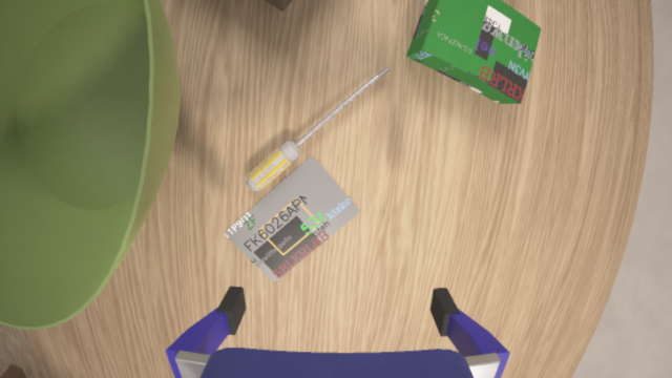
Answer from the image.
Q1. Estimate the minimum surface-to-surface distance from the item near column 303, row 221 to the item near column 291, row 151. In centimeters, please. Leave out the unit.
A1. 0.8

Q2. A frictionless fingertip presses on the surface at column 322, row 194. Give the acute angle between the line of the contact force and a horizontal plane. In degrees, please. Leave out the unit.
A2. 90

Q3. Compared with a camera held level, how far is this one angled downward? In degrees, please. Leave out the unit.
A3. 75

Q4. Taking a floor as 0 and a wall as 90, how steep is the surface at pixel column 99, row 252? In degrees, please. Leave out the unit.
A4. 75

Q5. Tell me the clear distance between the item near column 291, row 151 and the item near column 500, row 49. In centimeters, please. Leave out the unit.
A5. 1.8

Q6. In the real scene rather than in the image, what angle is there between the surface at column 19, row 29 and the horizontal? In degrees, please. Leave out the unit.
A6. 71

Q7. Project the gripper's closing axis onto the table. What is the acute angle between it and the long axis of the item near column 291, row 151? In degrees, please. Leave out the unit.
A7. 40

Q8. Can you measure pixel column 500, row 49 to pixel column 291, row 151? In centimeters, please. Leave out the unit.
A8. 16.1

